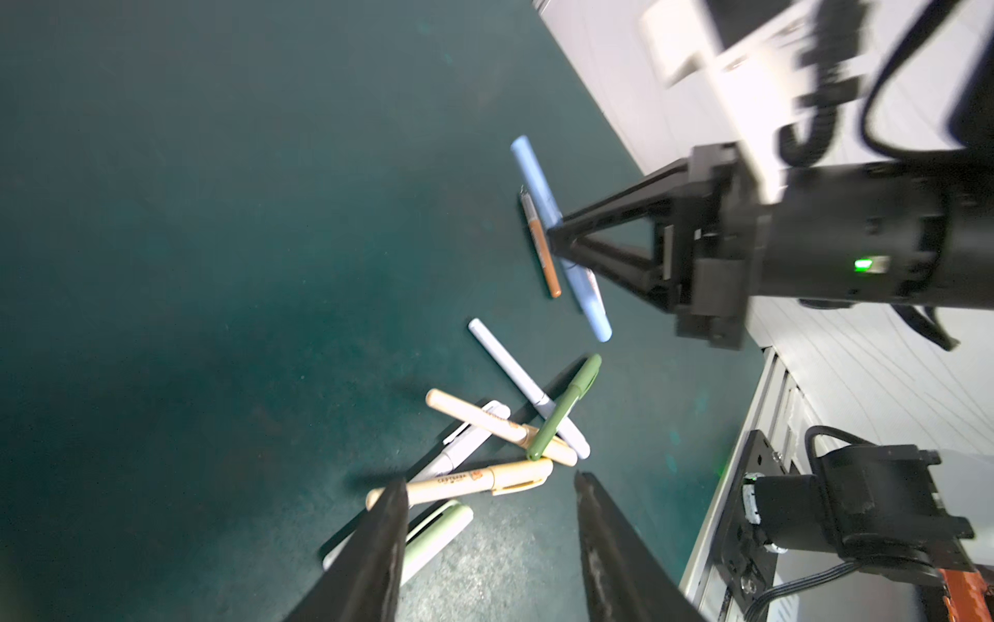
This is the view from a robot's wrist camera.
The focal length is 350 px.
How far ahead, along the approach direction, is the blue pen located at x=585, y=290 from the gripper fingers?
0.15 m from the fingertips.
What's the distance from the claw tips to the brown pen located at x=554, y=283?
0.27 m.
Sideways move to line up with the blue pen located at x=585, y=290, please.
Close to 0.07 m right.
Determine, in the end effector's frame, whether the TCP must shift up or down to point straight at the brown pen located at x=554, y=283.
The gripper should go down.
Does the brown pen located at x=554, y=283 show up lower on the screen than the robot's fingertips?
No.
